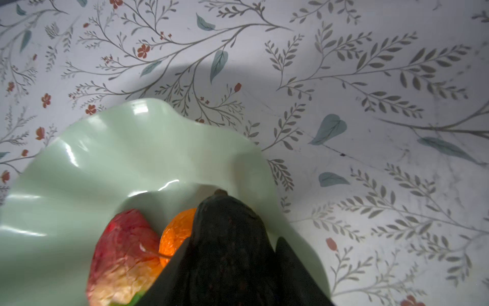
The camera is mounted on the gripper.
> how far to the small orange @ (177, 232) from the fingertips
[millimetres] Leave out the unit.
53
